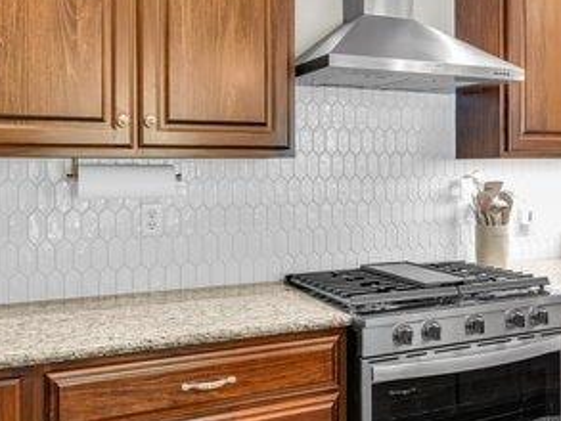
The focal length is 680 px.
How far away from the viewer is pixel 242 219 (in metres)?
2.73

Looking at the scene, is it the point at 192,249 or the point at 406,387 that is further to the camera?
the point at 192,249

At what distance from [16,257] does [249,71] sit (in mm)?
1006

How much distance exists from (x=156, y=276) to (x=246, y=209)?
0.42 m

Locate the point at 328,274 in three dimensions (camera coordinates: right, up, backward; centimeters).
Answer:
(20, -25, -271)

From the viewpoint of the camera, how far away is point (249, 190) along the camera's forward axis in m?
2.74

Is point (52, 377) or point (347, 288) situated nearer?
point (52, 377)

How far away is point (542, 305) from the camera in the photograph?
2348 mm

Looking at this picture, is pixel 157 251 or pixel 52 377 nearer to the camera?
pixel 52 377

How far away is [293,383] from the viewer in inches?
82.2

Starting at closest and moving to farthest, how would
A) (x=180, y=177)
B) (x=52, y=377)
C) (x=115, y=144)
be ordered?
(x=52, y=377)
(x=115, y=144)
(x=180, y=177)

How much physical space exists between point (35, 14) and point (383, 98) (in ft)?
4.66

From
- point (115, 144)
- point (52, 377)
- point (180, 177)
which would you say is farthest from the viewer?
point (180, 177)

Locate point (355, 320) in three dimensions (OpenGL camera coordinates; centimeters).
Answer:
(24, -34, -213)

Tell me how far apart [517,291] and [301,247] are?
889mm

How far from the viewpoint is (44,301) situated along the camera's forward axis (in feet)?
8.20

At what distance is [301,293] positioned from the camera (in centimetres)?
253

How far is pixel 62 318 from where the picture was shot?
2219mm

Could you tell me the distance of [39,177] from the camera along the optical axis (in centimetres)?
248

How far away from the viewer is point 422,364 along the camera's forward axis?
216 cm

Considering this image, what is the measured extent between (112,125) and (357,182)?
1103 millimetres

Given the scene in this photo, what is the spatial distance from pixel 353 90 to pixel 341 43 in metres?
0.47

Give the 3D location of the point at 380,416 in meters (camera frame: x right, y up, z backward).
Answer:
(0.31, -0.63, -2.13)
